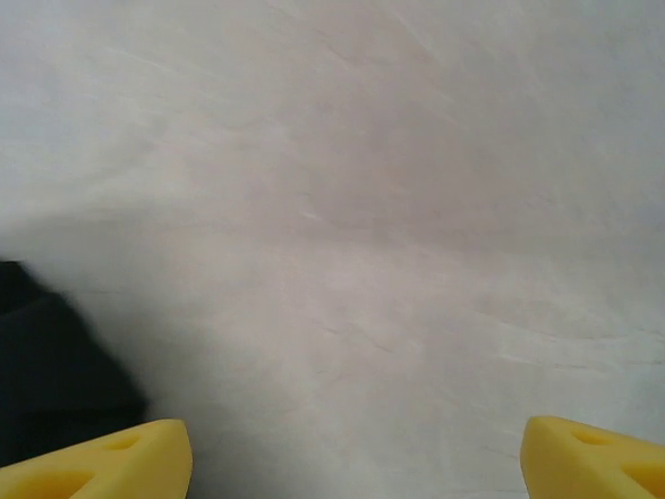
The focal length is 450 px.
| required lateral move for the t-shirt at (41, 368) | Left. |
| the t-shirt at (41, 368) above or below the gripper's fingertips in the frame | Above. |
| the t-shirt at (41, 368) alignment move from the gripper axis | 4.1 in left; 0.9 in down. |
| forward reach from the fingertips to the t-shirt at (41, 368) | 2.0 in. |
